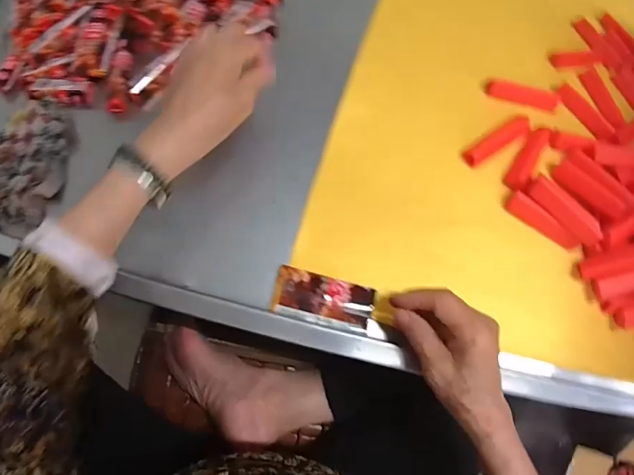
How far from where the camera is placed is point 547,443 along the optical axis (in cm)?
64.3

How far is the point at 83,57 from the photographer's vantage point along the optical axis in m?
0.383

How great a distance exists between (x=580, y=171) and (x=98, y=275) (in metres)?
0.445

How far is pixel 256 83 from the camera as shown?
13.36 inches

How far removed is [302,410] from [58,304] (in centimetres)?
30.8

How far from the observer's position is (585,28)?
455mm

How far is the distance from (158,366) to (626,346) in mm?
549

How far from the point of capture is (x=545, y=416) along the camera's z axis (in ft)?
2.113

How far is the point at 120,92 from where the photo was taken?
39.5cm

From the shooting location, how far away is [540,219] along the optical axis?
0.381 m

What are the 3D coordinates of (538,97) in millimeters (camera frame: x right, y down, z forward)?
(237, -163, 424)

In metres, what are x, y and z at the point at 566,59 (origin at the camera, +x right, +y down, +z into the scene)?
(0.293, -0.230, 0.443)

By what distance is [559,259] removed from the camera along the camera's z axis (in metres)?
0.389

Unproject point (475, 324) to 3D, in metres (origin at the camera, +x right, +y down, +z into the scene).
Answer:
(0.112, 0.061, 0.292)

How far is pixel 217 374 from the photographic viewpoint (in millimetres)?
464
